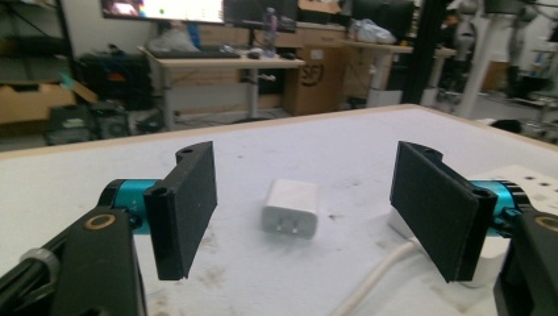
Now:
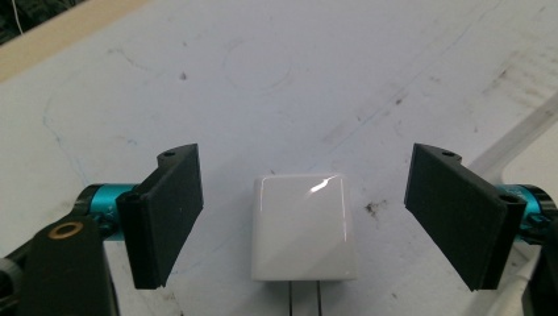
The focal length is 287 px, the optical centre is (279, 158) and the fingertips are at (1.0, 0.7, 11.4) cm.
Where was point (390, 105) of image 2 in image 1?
[350, 185]
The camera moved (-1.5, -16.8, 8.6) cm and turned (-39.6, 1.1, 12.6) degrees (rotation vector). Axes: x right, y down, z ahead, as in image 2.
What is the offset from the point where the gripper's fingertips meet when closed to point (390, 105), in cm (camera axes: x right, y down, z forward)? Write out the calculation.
In image 1: (350, 185)
Lens distortion: small
With the camera's turn undone = (350, 185) rotated by (39.6, -1.1, -12.6) degrees = (339, -57)
Disparity in y = -57 − 105 = -162 px
Pixels from centre = -57 − 158 = -215 px
Depth = (focal length × move down − pixels from centre × move ahead) / disparity = (287 × (-16.8) − (-215) × 8.6) / (-162) = (-4821.6 − (-1849)) / (-162) = -2972.6 / (-162) = 18.3 cm
Right of the camera = (x − centre x) × depth / focal length = (390 − 279) × 18.3 / 287 = 7.1 cm
Down from the camera = (y − centre y) × depth / focal length = (105 − 158) × 18.3 / 287 = -3.4 cm
From the fingertips = (right, down, depth) − fingertips = (7.1, -3.4, 18.3) − (1.0, 0.7, 11.4) = (6.1, -4.1, 6.9) cm
Between the fingers? no
